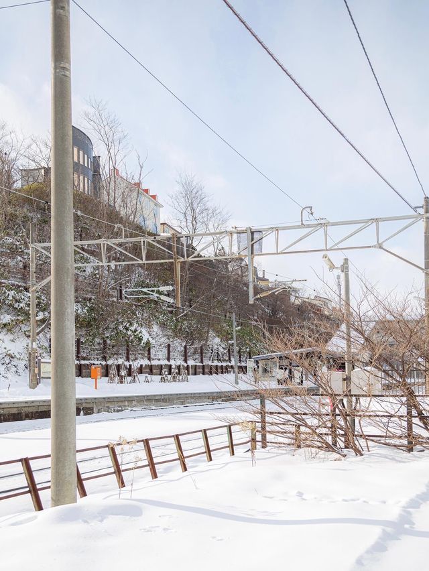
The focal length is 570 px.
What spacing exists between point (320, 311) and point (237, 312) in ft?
166

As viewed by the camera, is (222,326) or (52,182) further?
(222,326)

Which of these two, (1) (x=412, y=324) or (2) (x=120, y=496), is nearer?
(2) (x=120, y=496)

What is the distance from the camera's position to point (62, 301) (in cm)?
596

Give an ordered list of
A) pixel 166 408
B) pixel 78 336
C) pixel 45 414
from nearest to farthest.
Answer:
pixel 45 414, pixel 166 408, pixel 78 336

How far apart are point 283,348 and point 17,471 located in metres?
7.26

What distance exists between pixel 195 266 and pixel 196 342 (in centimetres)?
866

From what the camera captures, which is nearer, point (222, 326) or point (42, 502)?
point (42, 502)

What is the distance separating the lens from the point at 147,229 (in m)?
60.2

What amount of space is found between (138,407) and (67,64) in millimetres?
26397

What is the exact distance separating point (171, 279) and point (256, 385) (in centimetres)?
4337

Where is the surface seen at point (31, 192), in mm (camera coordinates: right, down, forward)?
(-13984, -7159, 43344)

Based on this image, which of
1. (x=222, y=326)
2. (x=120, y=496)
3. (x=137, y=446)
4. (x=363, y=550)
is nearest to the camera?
(x=363, y=550)

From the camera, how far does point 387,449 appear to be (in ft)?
38.2

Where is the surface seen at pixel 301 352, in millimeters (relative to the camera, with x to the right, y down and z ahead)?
(1877, 1442, 12242)

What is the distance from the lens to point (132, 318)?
153 feet

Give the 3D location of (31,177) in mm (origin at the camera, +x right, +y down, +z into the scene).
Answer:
(-15546, -9214, 48188)

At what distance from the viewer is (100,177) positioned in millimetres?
56969

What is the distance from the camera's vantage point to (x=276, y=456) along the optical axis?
11641mm

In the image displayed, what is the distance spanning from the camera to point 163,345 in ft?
162

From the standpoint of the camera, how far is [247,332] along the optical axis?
63.4 meters

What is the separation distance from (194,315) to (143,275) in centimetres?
702

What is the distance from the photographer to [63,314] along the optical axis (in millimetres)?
5938
